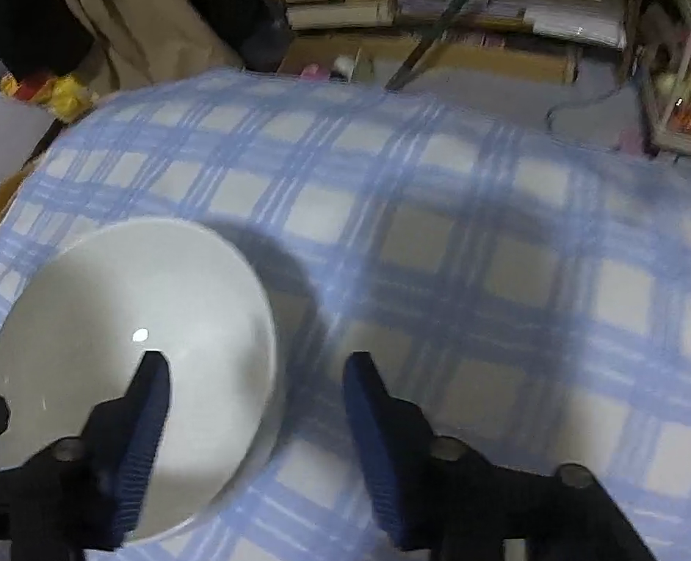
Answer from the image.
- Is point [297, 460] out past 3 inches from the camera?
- Yes.
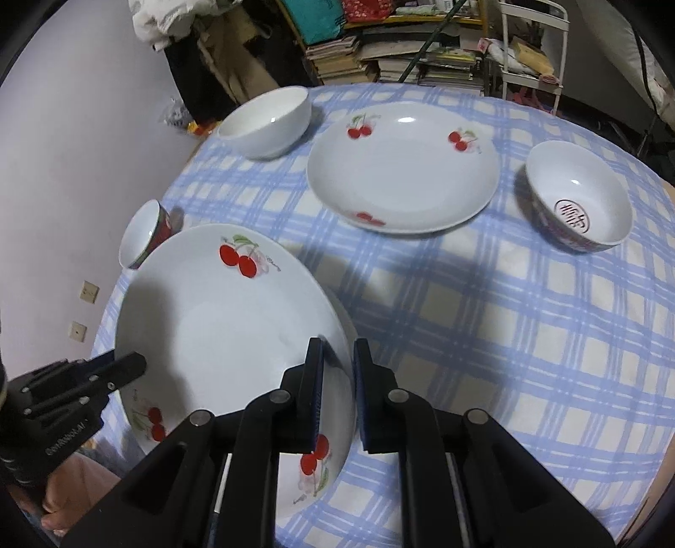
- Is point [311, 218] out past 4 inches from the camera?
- Yes.
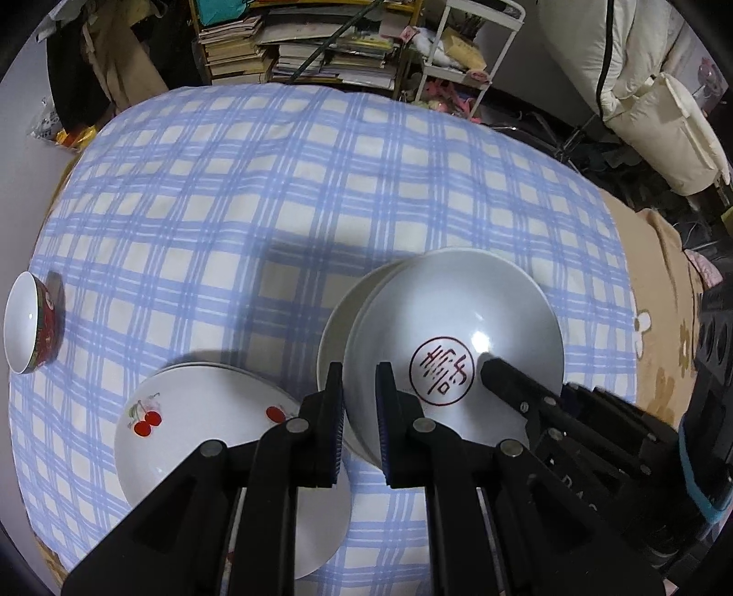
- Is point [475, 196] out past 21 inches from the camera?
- No.
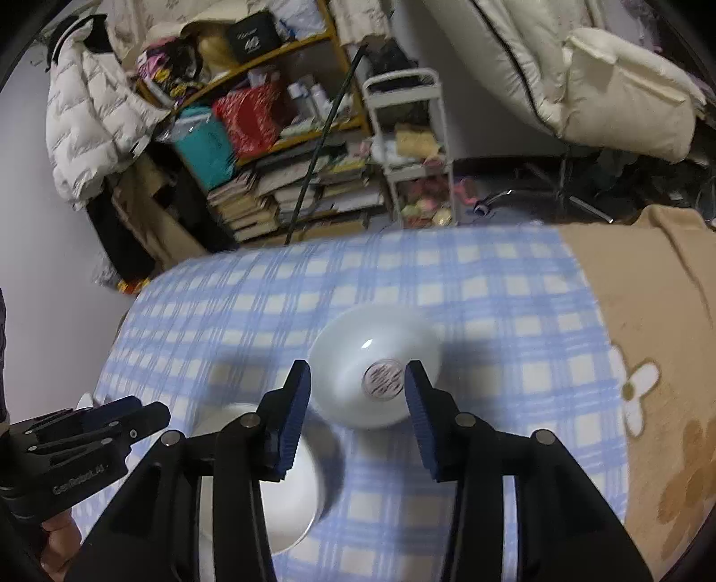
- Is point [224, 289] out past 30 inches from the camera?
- No.
